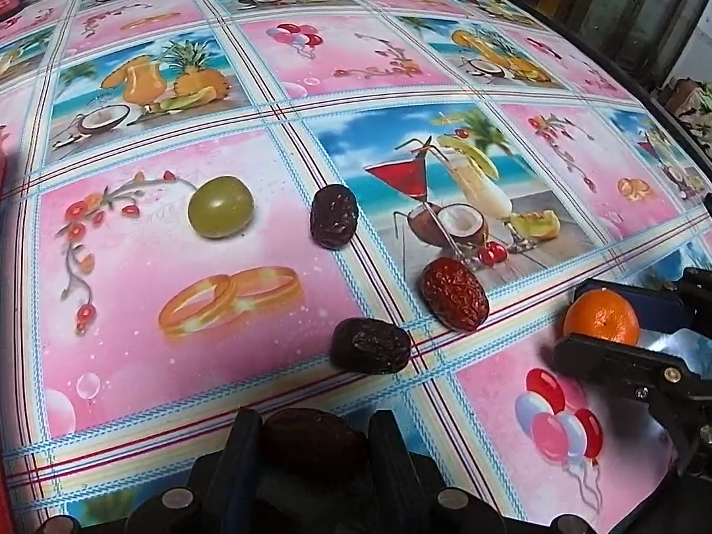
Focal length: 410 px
Prompt: will need to grip the green fruit at x=223, y=205, how wide is it
Response: 2.6 cm, roughly.

Prompt: What would the dark red date at x=450, y=288 measure tip to tip?
Response: Looks like 3.0 cm.

